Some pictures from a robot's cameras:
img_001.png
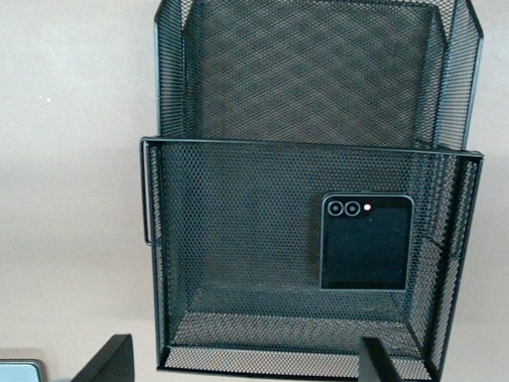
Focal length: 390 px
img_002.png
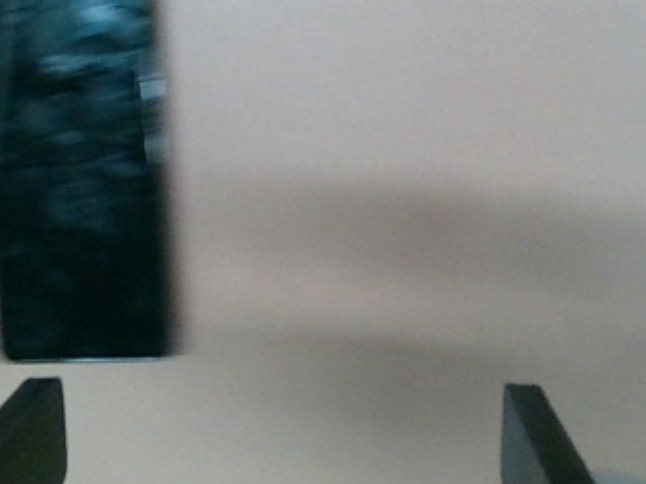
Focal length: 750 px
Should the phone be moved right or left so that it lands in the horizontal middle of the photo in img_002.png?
Right
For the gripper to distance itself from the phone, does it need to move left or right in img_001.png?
Left
